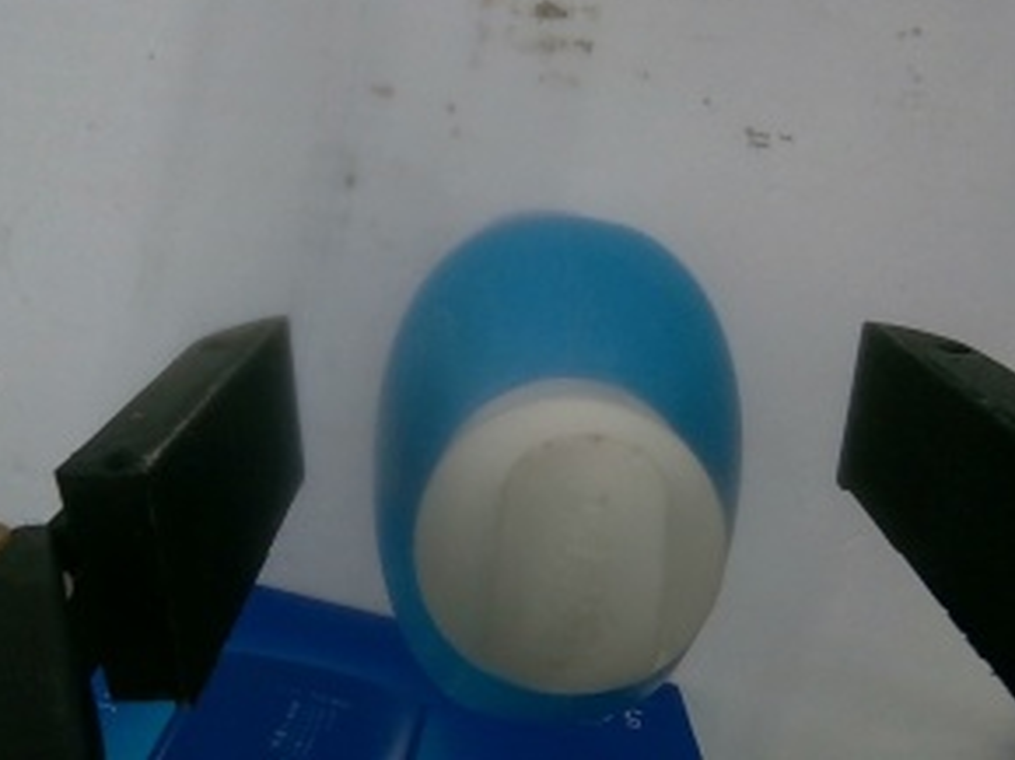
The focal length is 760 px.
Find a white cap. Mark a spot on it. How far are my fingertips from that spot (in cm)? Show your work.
Where the fingertips would meet: at (566, 383), depth: about 11.2 cm
White cap: at (572, 534), depth: about 7.8 cm
Ahead = object depth - fingertip depth = 7.8 - 11.2 = -3.4 cm
Right of the fingertips: about -0.3 cm
Down from the fingertips: about 1.3 cm
Straight-line distance = sqrt(ahead^2 + right^2 + down^2) = sqrt((-3.4)^2 + (-0.3)^2 + 1.3^2) = 3.7 cm
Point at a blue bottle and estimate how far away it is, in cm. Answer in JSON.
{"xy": [561, 408], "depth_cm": 8.2}
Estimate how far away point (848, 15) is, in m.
0.244
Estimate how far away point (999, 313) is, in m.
0.256
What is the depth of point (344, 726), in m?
0.220
